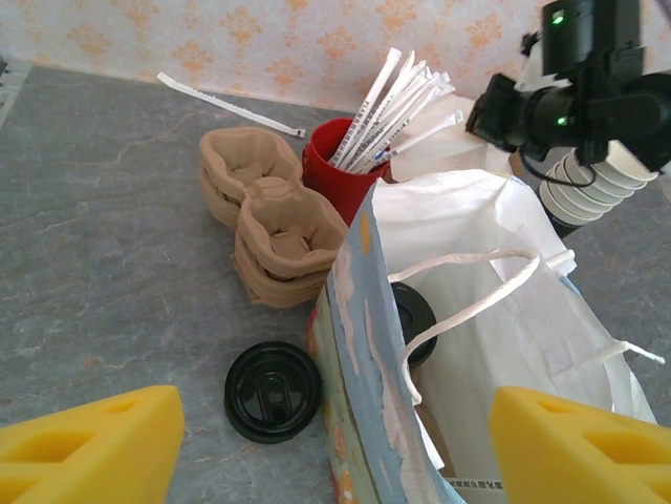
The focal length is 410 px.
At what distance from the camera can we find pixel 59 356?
40.6 cm

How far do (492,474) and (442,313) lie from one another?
139mm

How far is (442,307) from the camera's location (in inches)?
15.47

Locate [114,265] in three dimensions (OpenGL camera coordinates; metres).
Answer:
(-0.246, -0.014, -0.468)

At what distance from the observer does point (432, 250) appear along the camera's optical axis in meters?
0.37

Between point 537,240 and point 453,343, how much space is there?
143 millimetres

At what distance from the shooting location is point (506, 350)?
0.31 metres

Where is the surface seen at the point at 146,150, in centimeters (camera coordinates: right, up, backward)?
(-25.2, 14.0, -56.1)

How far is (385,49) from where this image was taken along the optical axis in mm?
636

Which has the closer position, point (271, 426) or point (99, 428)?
point (99, 428)

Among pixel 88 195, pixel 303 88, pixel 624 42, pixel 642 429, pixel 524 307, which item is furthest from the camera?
pixel 303 88

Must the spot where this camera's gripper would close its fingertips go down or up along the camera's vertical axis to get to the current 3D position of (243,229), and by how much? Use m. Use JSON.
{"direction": "up", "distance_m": 0.058}

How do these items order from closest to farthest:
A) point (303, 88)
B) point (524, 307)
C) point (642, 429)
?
point (642, 429) < point (524, 307) < point (303, 88)

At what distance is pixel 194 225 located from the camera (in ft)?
1.70

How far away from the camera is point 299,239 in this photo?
1.500ft

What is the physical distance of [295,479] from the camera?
0.40 meters

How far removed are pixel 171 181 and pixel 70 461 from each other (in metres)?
0.53

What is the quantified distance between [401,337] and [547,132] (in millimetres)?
290

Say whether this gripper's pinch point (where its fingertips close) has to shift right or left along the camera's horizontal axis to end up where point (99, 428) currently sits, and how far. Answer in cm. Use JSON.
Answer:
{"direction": "left", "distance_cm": 4.1}

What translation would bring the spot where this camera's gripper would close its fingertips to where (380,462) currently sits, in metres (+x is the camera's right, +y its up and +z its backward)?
(0.031, -0.099, -0.169)

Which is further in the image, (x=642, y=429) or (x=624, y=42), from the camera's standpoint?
(x=624, y=42)

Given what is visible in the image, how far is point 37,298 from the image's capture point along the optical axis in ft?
1.41

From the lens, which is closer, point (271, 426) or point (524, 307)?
point (524, 307)

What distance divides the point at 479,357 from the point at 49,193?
51.5 cm

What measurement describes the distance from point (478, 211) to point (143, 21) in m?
0.54

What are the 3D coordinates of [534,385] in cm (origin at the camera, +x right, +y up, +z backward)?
(14.4, -9.4, -28.9)

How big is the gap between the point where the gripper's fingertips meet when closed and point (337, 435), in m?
0.32
